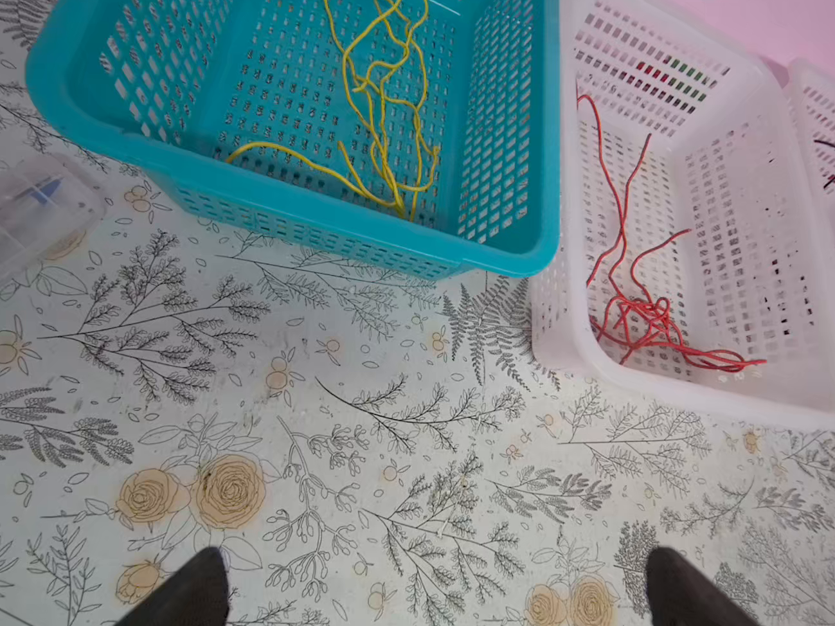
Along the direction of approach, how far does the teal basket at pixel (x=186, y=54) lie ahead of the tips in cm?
26.2 cm
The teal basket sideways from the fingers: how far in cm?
16.0 cm to the left
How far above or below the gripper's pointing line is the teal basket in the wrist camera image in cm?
10.8 cm up
